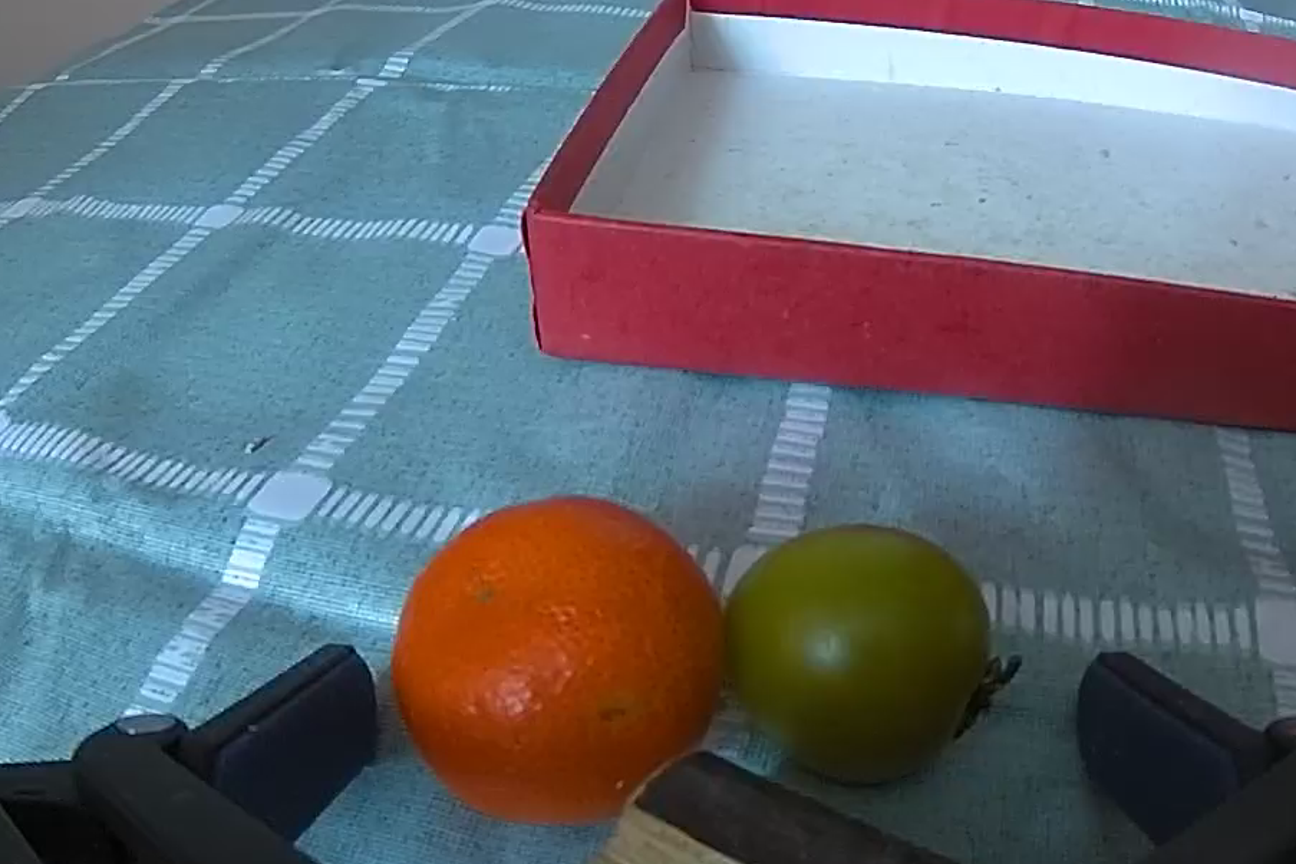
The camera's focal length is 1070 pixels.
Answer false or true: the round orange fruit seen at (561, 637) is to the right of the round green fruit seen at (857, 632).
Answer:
false
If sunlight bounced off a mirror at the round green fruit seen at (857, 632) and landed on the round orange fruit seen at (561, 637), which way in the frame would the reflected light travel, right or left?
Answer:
left
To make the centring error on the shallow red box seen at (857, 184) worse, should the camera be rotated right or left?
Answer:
left
